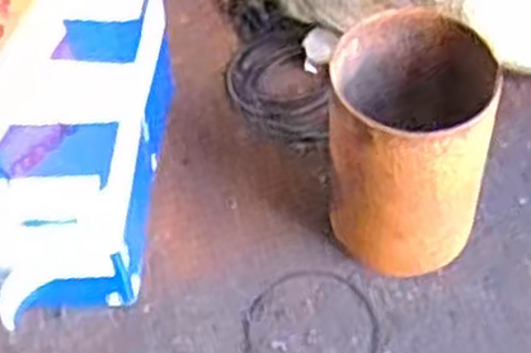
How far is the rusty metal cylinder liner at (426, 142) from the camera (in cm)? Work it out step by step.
Endpoints: (419, 6), (407, 277)
Actual size ≈ 17.6 cm
Apparent size = sqrt((419 - 407)^2 + (277 - 6)^2) = 271 px
Focal length ≈ 960 px
Distance from the camera = focal length * actual size / apparent size = 960 * 17.6 / 271 = 62.3 cm
